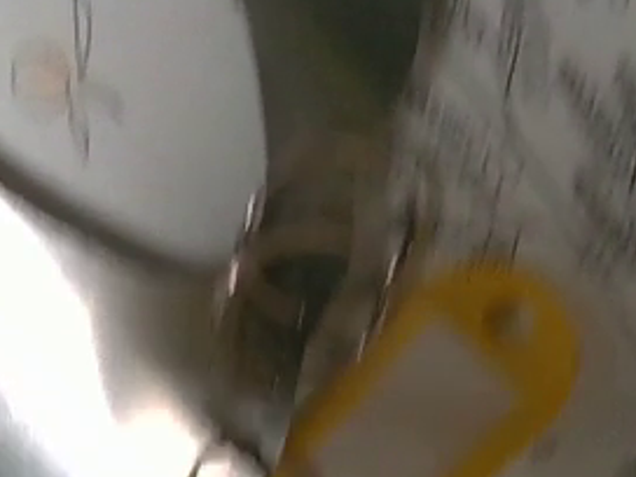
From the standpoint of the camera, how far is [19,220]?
0.121 metres

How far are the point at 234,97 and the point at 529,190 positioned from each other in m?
0.039

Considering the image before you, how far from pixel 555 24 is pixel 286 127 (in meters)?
0.035

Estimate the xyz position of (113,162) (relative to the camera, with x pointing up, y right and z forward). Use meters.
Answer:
(0.010, -0.027, 0.120)

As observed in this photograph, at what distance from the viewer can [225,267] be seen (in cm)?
12.1

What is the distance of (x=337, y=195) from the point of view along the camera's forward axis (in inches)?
4.70

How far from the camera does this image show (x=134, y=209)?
0.395 feet

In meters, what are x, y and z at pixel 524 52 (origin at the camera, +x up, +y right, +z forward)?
(0.023, 0.025, 0.116)

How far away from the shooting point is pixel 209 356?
12.4 cm

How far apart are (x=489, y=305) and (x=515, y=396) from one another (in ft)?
0.038

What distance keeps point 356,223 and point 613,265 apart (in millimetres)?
32

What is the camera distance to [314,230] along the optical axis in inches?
4.73

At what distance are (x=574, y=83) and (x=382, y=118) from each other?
23mm

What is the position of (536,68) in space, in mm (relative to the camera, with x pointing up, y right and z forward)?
(21, 26, 116)

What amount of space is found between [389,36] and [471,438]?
0.052 m

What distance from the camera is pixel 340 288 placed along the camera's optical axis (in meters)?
0.122

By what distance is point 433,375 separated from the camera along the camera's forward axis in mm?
121

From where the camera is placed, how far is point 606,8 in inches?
4.51
